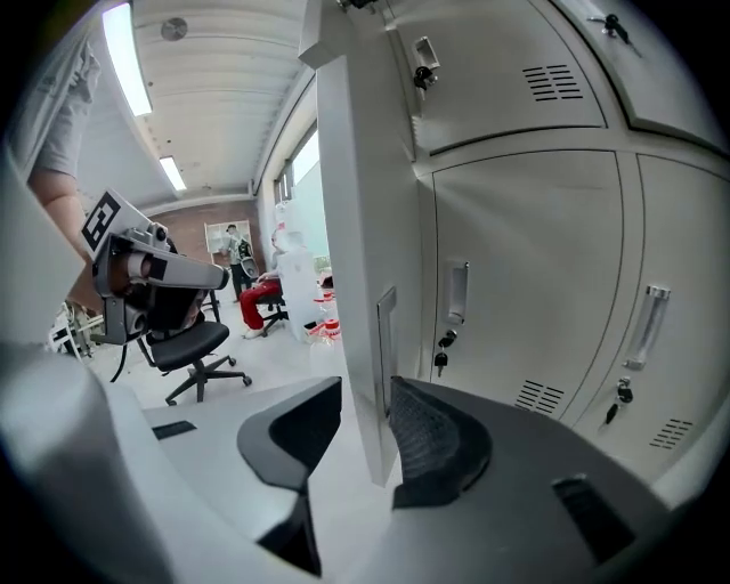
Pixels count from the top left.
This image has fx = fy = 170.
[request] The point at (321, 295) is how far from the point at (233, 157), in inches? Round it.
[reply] 131 in
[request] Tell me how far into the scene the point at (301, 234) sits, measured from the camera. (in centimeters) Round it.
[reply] 146 cm
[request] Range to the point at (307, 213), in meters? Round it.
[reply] 2.36 m
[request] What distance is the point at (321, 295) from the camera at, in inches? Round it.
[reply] 66 in
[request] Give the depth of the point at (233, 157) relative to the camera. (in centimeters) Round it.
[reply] 222 cm
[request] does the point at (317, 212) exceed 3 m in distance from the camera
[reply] No
